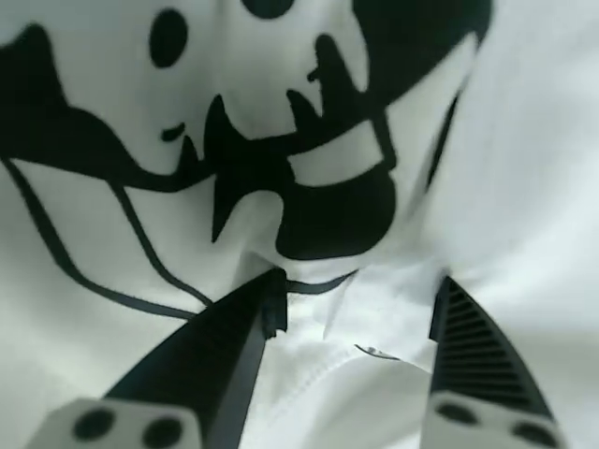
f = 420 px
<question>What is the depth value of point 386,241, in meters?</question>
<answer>Approximately 0.127 meters.</answer>
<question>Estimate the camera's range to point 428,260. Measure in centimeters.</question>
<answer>About 13.0 centimeters from the camera.</answer>
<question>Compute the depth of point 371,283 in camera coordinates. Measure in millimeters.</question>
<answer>Close to 136 millimeters.</answer>
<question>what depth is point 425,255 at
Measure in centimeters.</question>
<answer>Estimated at 13.0 centimeters.</answer>
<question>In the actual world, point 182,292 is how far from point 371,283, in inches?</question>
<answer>approx 2.3 inches</answer>
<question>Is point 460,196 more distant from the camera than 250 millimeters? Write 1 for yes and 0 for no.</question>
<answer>0</answer>
